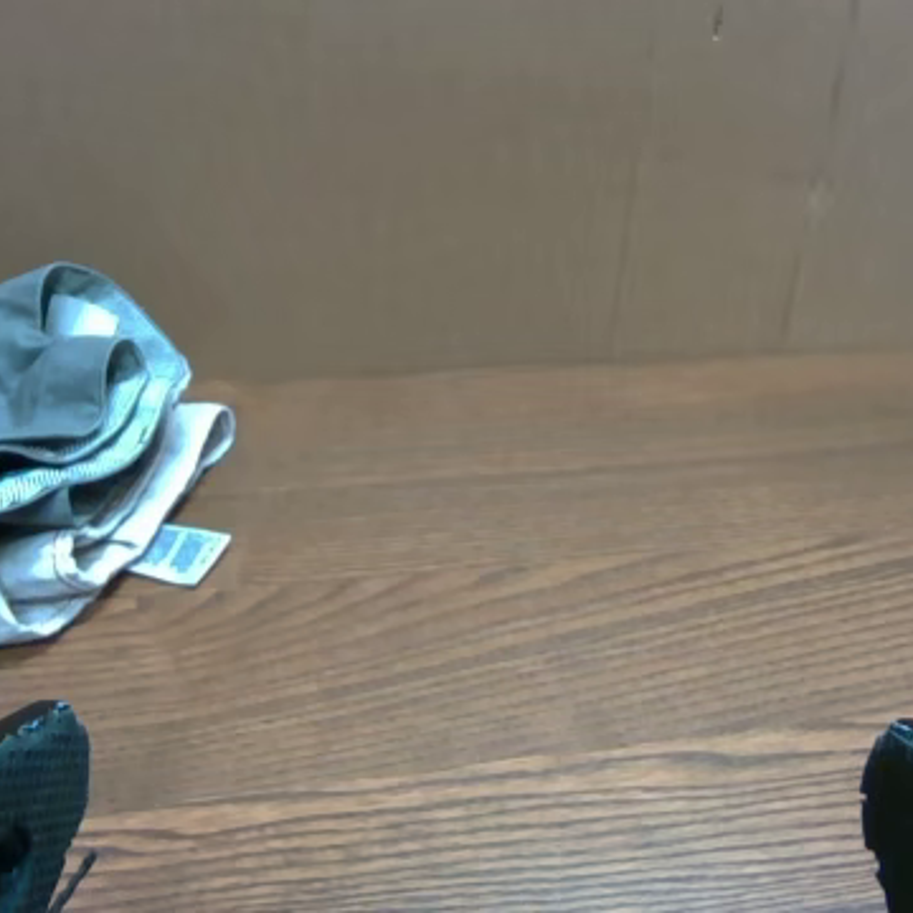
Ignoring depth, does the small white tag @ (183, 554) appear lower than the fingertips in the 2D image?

No.

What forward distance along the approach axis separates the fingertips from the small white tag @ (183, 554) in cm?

27.5 cm.

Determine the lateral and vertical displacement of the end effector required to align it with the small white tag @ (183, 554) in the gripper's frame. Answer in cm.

14.8 cm to the left, 15.0 cm down.

